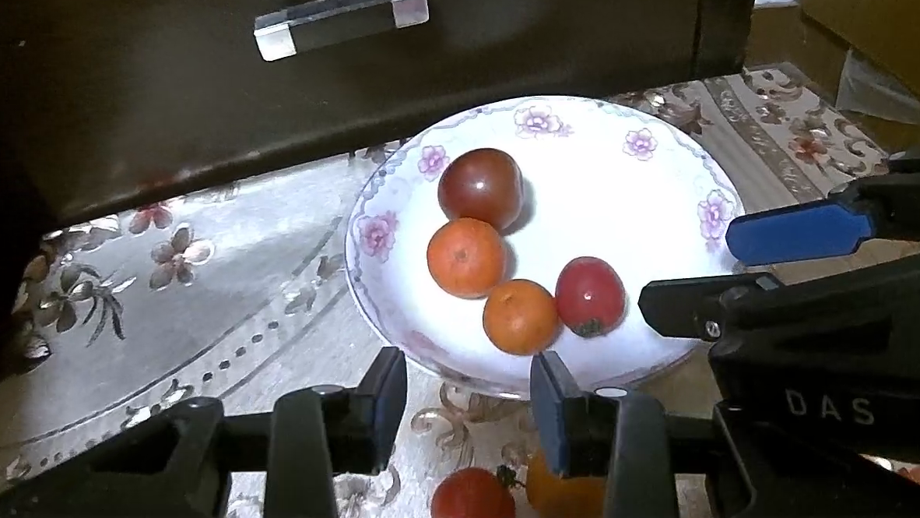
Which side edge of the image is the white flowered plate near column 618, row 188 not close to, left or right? Left
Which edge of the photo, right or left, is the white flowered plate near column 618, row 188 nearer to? Right
